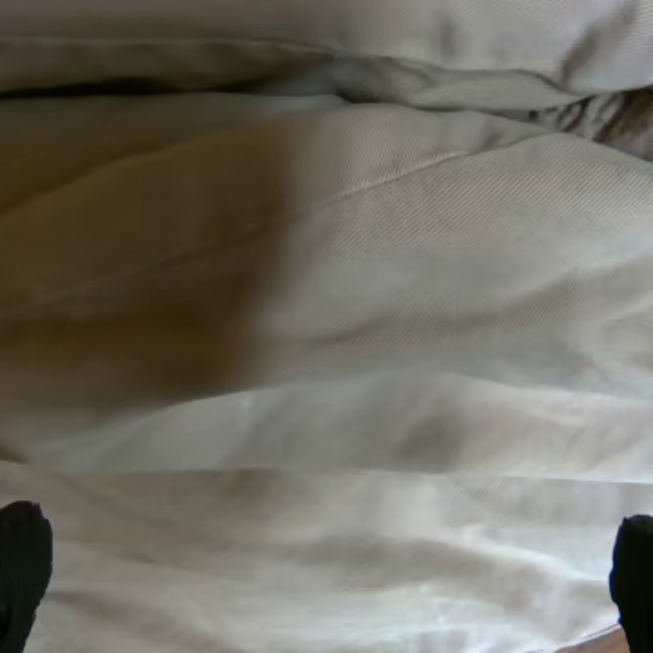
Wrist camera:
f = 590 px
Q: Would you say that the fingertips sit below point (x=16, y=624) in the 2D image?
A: No.
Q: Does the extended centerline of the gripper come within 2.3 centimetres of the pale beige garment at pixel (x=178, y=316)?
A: no
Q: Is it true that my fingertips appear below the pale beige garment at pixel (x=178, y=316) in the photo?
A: Yes.
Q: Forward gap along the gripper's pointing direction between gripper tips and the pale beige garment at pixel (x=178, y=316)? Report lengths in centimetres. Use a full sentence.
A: The axial distance from the jaws to the pale beige garment at pixel (x=178, y=316) is 6.2 centimetres.
